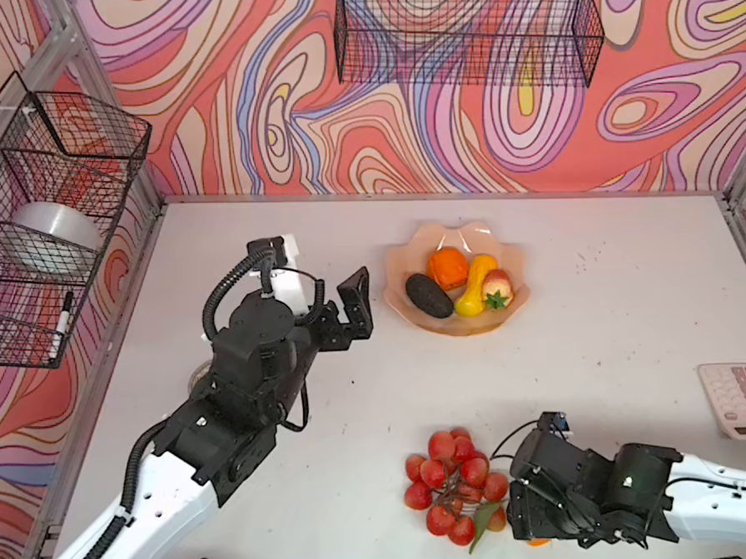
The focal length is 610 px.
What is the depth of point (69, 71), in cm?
100.1
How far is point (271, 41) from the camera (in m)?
1.03
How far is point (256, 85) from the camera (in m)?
1.09
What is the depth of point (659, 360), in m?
1.01
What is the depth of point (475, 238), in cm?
111.7
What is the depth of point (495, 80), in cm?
110.1
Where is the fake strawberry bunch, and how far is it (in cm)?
(460, 492), 82.8 cm
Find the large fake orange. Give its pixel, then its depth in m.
(449, 265), 1.051 m
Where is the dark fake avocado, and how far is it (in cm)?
(433, 298), 103.0 cm
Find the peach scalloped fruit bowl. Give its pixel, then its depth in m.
(402, 260), 1.094 m
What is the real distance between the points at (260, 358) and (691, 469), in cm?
40.2
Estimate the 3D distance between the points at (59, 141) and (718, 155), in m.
1.18
